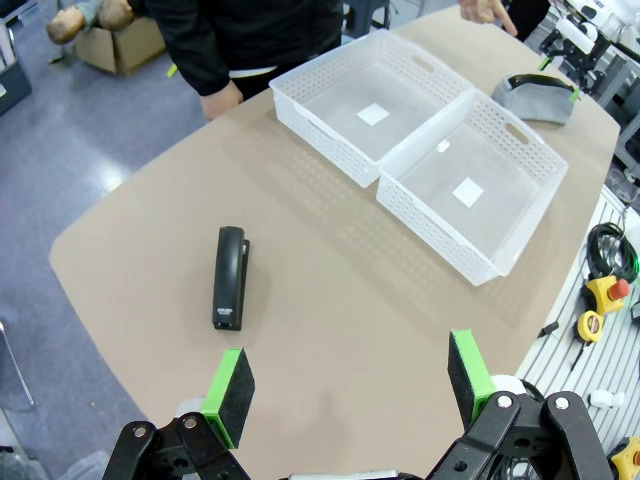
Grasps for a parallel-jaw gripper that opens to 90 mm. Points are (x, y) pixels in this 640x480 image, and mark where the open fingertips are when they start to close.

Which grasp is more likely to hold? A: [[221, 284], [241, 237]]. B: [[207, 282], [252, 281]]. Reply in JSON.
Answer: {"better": "B", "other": "finger_hits_object"}

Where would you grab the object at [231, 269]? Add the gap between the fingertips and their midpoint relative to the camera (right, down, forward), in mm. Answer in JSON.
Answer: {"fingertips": [[209, 280], [250, 283]], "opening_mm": 50, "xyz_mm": [-108, 43, 420]}

